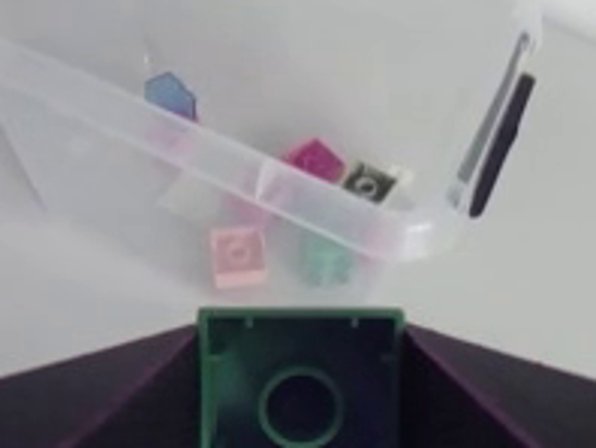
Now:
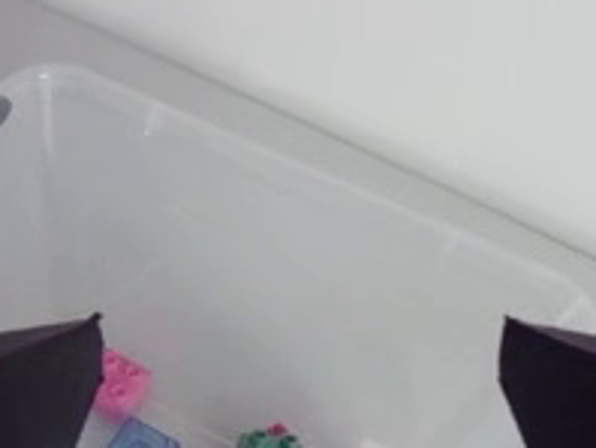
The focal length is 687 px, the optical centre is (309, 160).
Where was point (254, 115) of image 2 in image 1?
out of view
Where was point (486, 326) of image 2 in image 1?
[459, 29]
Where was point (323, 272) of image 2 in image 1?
out of view
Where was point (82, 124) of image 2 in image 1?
out of view
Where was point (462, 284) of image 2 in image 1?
out of view
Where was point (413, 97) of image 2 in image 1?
out of view
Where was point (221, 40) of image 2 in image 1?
out of view
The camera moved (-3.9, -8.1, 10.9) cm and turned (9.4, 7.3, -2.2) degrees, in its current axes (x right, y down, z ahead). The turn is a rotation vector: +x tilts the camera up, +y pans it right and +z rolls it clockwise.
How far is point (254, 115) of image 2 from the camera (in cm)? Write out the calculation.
Same point in image 1: out of view, so can't triangulate
Estimated depth ≈ 62.2 cm
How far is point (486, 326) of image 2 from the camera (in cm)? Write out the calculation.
Same point in image 1: (459, 29)
Lens distortion: too large to triangulate
Estimated depth ≈ 28.4 cm
